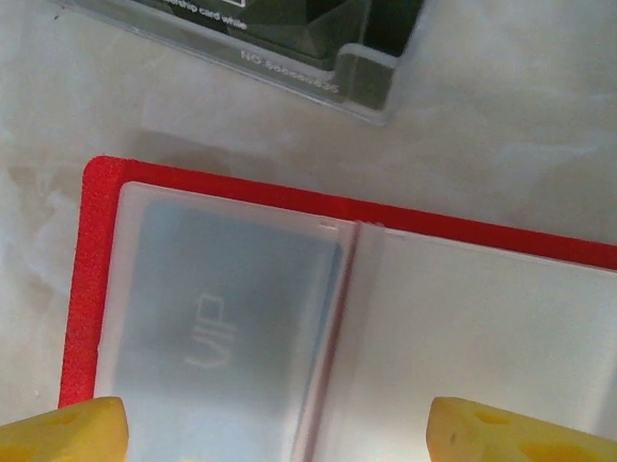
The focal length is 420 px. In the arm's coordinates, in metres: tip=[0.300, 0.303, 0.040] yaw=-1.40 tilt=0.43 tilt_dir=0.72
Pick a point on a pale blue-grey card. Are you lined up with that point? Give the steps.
Pale blue-grey card: at (223, 353)
Going straight down, the gripper lands at: (294, 387)
Offset right in the picture ≈ -0.019 m
Offset up in the picture ≈ 0.008 m
Picture right, in the arm's axes = (cos(yaw), sin(yaw)) = (cos(-1.40), sin(-1.40)) = (0.170, -0.985)
Picture up, in the arm's axes = (-sin(yaw), cos(yaw)) = (0.985, 0.170)
Move = offset right × picture right + offset up × picture up = -0.019 × (0.170, -0.985) + 0.008 × (0.985, 0.170) = (0.005, 0.020) m
New position = tip + move = (0.300, 0.303) + (0.005, 0.020) = (0.305, 0.323) m
Distance to move = √(0.005² + 0.020²) = 0.021 m
Lined up (within 0.02 m)? 0.021 ≥ 0.02, so no
